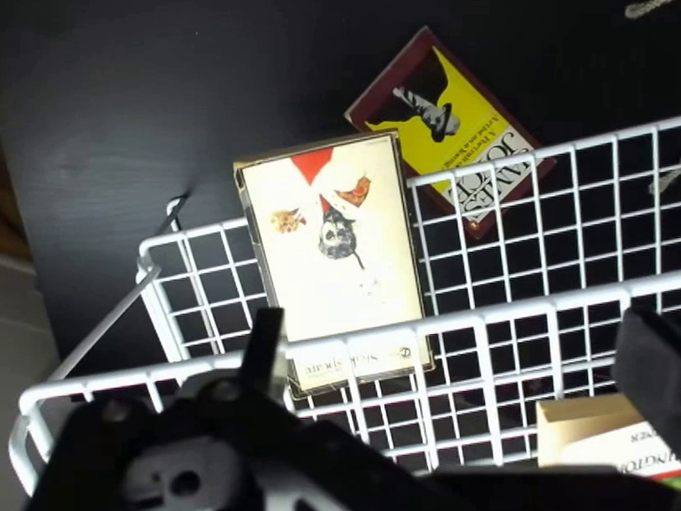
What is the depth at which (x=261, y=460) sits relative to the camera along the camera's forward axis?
93 mm

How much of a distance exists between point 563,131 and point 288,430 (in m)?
0.562

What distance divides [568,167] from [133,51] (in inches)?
16.64

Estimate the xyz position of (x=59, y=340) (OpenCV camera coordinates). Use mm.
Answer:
(-306, 93, 664)

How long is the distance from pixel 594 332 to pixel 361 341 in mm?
512

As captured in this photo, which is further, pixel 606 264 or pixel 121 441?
pixel 606 264

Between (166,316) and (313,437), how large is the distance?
369 mm

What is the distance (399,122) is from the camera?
22.55 inches

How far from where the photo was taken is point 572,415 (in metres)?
0.238

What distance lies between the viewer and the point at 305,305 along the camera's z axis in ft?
1.394

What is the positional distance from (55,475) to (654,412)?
0.407 ft

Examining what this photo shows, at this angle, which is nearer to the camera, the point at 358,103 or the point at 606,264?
the point at 358,103

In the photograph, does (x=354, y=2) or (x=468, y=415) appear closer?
(x=354, y=2)

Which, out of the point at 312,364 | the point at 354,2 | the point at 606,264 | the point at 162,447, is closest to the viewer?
the point at 162,447

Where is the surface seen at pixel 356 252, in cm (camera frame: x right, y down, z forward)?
(1.1, -0.2, 41.2)

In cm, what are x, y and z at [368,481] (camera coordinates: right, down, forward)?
(0.4, 3.1, 8.4)

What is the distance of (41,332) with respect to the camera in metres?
0.950

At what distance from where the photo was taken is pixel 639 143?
597mm

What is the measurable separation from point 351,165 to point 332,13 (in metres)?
0.220

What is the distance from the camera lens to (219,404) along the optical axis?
11.0cm

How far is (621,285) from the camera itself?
236mm

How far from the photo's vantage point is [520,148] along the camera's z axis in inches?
23.02

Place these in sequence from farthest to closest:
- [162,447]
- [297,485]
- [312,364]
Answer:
1. [312,364]
2. [162,447]
3. [297,485]
